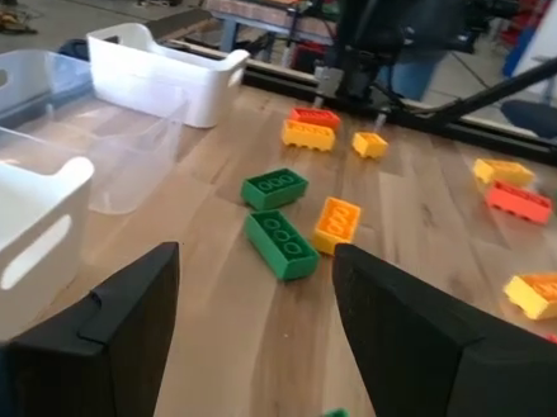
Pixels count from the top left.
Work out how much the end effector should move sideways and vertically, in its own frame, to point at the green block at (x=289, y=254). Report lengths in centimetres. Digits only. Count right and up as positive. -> 3.9, -9.9
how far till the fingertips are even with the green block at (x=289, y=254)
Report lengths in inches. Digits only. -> 7.5
